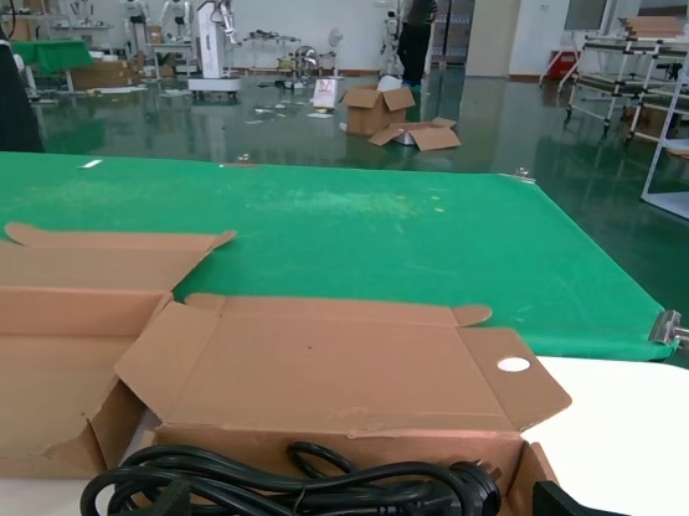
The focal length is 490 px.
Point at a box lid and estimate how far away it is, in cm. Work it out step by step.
Location: (361, 369)
Edges: (122, 357), (549, 376)
Apparent size = sqrt((549 - 122)**2 + (376 - 357)**2) = 427 px
True size ~ 31.2 cm
Distance from the camera = focal length * true size / apparent size = 490 * 31.2 / 427 = 35.8 cm
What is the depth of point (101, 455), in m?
0.32
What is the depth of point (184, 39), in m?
6.39
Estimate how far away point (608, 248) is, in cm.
226.8
